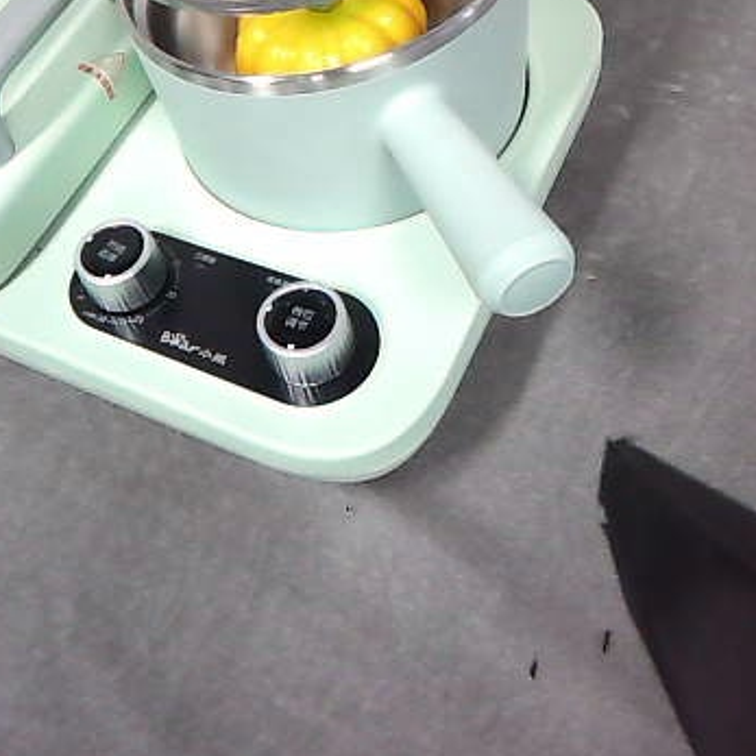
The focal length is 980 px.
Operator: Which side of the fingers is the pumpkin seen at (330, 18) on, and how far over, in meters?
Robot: Lining my fingers up with the pumpkin seen at (330, 18) takes a sideways move of 0.038 meters right.
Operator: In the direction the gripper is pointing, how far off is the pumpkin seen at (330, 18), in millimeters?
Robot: In the pointing direction, the distance still to close between the jaws and the pumpkin seen at (330, 18) is 295 millimeters.
